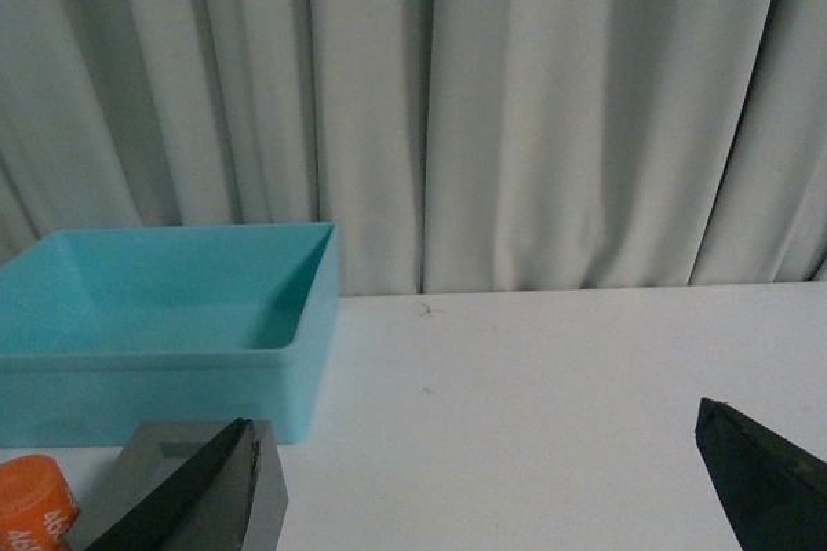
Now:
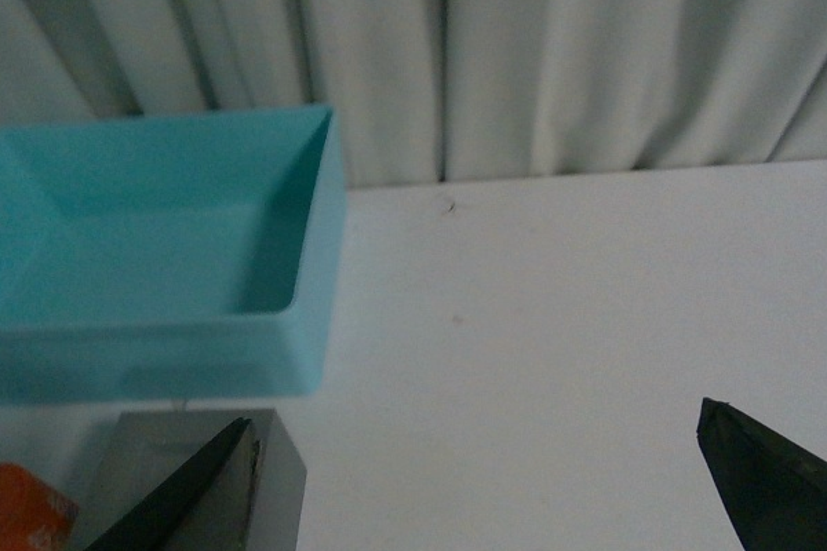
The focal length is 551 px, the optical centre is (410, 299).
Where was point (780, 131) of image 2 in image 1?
[693, 259]
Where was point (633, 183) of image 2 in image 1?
[578, 298]
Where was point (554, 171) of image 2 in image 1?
[514, 287]
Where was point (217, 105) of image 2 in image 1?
[243, 222]
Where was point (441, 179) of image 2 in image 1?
[420, 292]
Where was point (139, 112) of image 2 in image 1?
[180, 224]
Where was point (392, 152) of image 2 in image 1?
[379, 265]
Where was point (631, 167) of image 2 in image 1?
[577, 286]
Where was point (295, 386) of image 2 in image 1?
[286, 428]
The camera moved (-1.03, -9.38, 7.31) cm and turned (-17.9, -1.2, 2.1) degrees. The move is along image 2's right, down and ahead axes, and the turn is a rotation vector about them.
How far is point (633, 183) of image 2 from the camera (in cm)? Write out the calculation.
Same point in image 1: (578, 298)
Lens distortion: small
Corrected for the turn = (578, 298) rotated by (17.9, 1.2, -2.1) degrees = (597, 112)
Parallax in y = 112 − 183 = -71 px
Pixels from centre = 112 − 299 = -187 px
Depth = (focal length × move down − pixels from centre × move ahead) / parallax = (551 × (-9.38) − (-187) × 7.31) / (-71) = (-5168.38 − (-1366.97)) / (-71) = -3801.41 / (-71) = 53.5 cm
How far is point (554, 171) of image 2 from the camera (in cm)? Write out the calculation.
Same point in image 1: (514, 287)
Lens distortion: small
Corrected for the turn = (514, 287) rotated by (17.9, 1.2, -2.1) degrees = (529, 103)
Parallax in y = 103 − 171 = -68 px
Pixels from centre = 103 − 299 = -196 px
Depth = (focal length × move down − pixels from centre × move ahead) / parallax = (551 × (-9.38) − (-196) × 7.31) / (-68) = (-5168.38 − (-1432.76)) / (-68) = -3735.62 / (-68) = 54.9 cm
